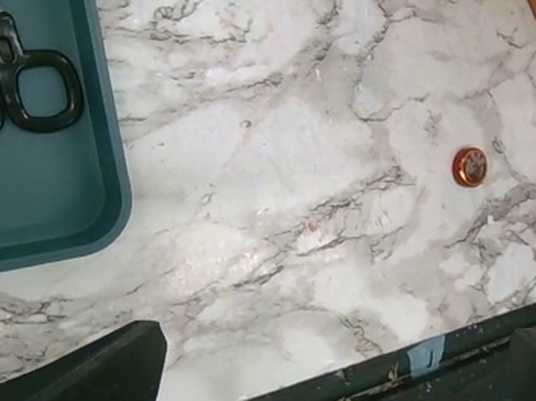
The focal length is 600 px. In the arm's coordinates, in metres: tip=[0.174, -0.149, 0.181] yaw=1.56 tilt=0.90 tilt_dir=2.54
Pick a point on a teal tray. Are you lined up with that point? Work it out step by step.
Teal tray: at (22, 199)
Going straight down, the gripper lands at: (141, 259)
Gap right in the picture ≈ -0.049 m
Gap up in the picture ≈ 0.031 m
Picture right, in the arm's axes = (cos(yaw), sin(yaw)) = (cos(1.56), sin(1.56)) = (0.011, 1.000)
Picture up, in the arm's axes = (-sin(yaw), cos(yaw)) = (-1.000, 0.011)
Move = gap right * picture right + gap up * picture up = -0.049 * (0.011, 1.000) + 0.031 * (-1.000, 0.011) = (-0.032, -0.049) m
Target = tip + move = (0.174, -0.149) + (-0.032, -0.049) = (0.142, -0.198) m
Length of the move = sqrt((-0.032)^2 + (-0.049)^2) = 0.059 m
Lined up (within 0.02 m)? 0.059 >= 0.02, so no
